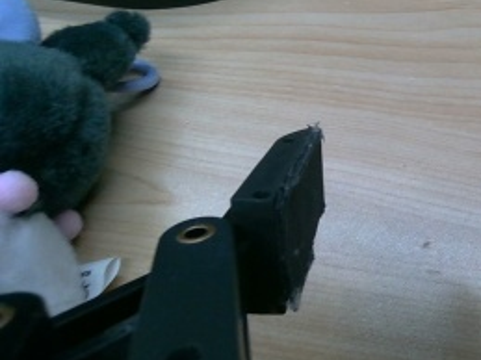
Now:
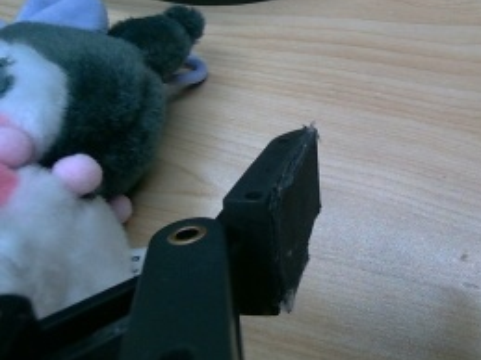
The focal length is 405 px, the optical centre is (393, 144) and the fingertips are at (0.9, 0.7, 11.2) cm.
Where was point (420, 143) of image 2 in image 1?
[380, 134]
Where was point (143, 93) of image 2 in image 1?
[81, 103]
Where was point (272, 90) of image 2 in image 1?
[227, 90]
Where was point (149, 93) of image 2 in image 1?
[88, 103]
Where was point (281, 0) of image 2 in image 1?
out of view
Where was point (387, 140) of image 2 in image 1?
[346, 133]
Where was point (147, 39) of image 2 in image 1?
[85, 48]
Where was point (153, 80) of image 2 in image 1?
[92, 89]
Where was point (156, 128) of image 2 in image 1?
[100, 139]
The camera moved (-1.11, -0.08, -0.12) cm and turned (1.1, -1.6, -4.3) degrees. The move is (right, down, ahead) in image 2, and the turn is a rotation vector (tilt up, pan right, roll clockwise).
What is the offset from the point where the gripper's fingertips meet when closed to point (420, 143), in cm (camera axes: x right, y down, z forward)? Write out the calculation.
Same point in image 1: (380, 134)
Lens distortion: small
Without the rotation = (380, 134) rotated by (-1.1, 1.6, 4.3) degrees = (392, 141)
Parallax in x = 392 − 420 = -28 px
Pixels from centre = 392 − 393 = -1 px
Depth = (focal length × move right − pixels from centre × move ahead) ÷ parallax = (405 × (-1.11) − (-1) × (-0.12)) ÷ (-28) = (-449.55 − 0.12) ÷ (-28) = -449.67 ÷ (-28) = 16.1 cm
Right of the camera = (x − centre x) × depth ÷ focal length = (420 − 393) × 16.1 ÷ 405 = 1.1 cm
Down from the camera = (y − centre y) × depth ÷ focal length = (143 − 144) × 16.1 ÷ 405 = 0.0 cm
From the fingertips = (right, down, depth) − fingertips = (1.1, 0.0, 16.1) − (0.9, 0.7, 11.2) = (0.2, -0.7, 4.9) cm
If I closed now, would that point be between the fingertips? no
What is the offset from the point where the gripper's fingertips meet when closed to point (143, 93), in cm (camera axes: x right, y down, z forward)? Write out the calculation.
Same point in image 1: (81, 103)
Lens distortion: small
Without the rotation = (81, 103) rotated by (-1.1, 1.6, 4.3) degrees = (103, 89)
Parallax in x = 103 − 143 = -40 px
Pixels from centre = 103 − 393 = -290 px
Depth = (focal length × move right − pixels from centre × move ahead) ÷ parallax = (405 × (-1.11) − (-290) × (-0.12)) ÷ (-40) = (-449.55 − 34.8) ÷ (-40) = -484.35 ÷ (-40) = 12.1 cm
Right of the camera = (x − centre x) × depth ÷ focal length = (143 − 393) × 12.1 ÷ 405 = -7.5 cm
Down from the camera = (y − centre y) × depth ÷ focal length = (93 − 144) × 12.1 ÷ 405 = -1.5 cm
From the fingertips = (right, down, depth) − fingertips = (-7.5, -1.5, 12.1) − (0.9, 0.7, 11.2) = (-8.4, -2.2, 0.9) cm
If I closed now, would that point be between the fingertips? no
